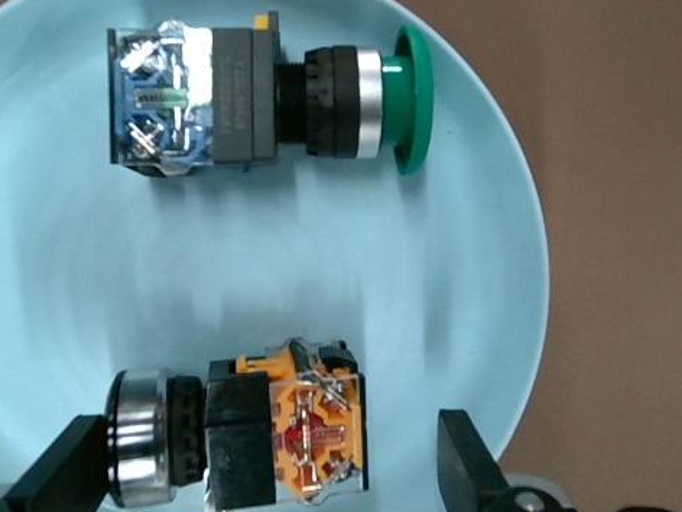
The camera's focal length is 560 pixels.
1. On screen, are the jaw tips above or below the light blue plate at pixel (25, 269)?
Below
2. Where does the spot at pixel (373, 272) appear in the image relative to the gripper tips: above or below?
Above
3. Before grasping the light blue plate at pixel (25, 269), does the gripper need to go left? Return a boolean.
True
